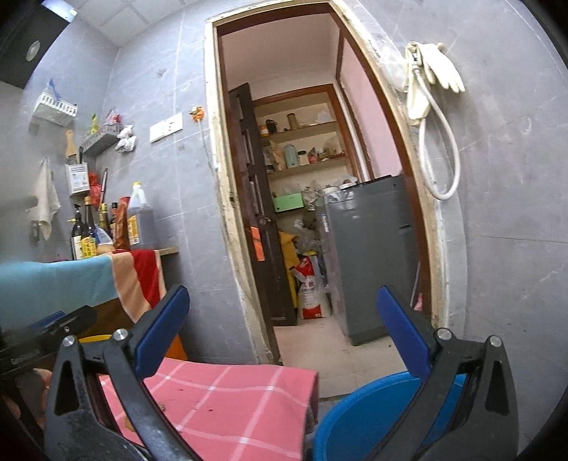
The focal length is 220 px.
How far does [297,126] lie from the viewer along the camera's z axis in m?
1.952

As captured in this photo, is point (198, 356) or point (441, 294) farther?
point (198, 356)

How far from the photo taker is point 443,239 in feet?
2.015

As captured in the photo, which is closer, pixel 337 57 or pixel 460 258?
pixel 460 258

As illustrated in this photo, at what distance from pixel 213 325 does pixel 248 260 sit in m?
0.287

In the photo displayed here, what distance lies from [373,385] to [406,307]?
13.32 inches

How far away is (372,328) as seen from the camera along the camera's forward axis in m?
1.010

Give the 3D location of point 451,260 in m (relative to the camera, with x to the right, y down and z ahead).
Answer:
(0.619, 0.127, 0.603)

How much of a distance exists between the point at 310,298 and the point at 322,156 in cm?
125.9

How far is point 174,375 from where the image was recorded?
0.305m

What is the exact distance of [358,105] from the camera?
4.928 feet

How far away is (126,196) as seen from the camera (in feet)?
2.510

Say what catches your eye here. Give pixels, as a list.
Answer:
- blue bin (359, 422)

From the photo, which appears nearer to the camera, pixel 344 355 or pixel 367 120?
pixel 344 355

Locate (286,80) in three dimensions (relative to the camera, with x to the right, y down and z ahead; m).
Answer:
(0.070, -1.523, 1.915)

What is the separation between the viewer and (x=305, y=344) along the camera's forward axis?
1.194 m

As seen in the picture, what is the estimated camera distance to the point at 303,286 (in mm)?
1576
